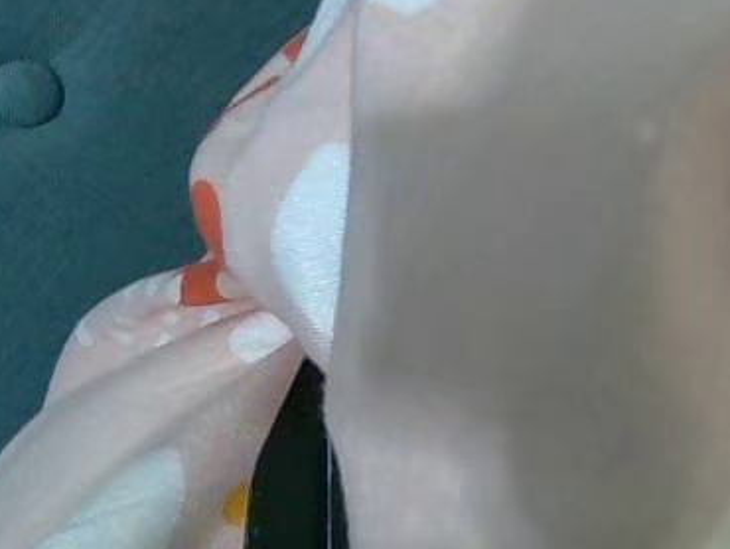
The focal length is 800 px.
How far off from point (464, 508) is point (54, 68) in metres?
0.210

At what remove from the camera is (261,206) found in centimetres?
8.5

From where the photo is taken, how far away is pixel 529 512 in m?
0.063

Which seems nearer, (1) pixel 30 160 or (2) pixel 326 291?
(2) pixel 326 291

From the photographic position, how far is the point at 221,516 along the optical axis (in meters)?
0.095

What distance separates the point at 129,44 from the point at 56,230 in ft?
0.209

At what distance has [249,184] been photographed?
0.089 m

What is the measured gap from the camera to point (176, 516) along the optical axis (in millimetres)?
96

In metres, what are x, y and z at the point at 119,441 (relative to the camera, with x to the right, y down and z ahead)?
(-0.033, 0.022, 0.108)

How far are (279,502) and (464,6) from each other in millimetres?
47

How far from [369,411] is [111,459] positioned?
5.3 centimetres

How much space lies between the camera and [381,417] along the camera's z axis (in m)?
0.065

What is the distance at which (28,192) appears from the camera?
0.243 m

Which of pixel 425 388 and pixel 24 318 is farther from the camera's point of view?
pixel 24 318

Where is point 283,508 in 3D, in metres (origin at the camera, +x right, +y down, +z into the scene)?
(-0.008, 0.021, 0.075)

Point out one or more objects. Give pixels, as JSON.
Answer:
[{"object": "bunched cloth", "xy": [590, 224]}]

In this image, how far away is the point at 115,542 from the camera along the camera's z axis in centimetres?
9.3

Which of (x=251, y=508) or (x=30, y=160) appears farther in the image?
(x=30, y=160)
